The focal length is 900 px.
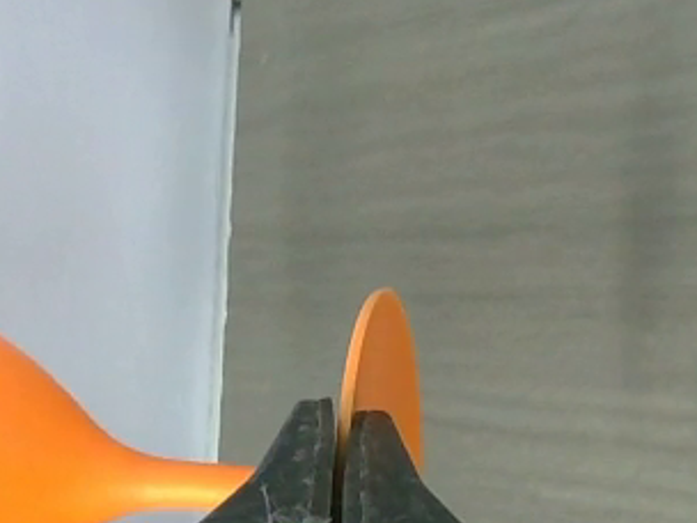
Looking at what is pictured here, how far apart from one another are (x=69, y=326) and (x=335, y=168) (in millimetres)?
168

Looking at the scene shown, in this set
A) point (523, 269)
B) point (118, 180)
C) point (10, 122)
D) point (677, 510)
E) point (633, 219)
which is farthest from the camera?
point (118, 180)

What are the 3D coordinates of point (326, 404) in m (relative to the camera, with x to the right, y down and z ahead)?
(-0.004, 0.024, 0.149)

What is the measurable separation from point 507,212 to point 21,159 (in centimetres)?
24.9

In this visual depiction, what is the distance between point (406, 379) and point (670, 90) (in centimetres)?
19.7

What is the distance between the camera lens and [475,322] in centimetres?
36.7

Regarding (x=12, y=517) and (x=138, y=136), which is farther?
(x=138, y=136)

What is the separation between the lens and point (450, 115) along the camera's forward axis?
385 mm

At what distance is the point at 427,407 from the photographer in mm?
379

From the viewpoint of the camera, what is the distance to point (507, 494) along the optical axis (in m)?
0.35

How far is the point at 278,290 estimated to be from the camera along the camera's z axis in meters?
0.45

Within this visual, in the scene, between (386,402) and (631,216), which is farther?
(631,216)

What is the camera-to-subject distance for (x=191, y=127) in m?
0.53

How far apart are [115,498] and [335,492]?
7.6cm

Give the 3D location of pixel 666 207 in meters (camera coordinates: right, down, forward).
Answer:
(0.112, -0.019, 0.318)

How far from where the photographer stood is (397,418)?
0.544ft

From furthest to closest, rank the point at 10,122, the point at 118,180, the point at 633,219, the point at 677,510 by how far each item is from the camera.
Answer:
the point at 118,180
the point at 10,122
the point at 633,219
the point at 677,510

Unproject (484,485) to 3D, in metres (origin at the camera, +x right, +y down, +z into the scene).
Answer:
(0.055, 0.090, 0.356)

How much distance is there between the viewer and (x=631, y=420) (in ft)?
1.04

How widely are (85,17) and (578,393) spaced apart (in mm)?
324

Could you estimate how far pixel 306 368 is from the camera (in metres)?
0.43

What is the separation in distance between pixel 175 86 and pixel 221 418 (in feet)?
0.64

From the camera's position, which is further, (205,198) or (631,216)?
(205,198)
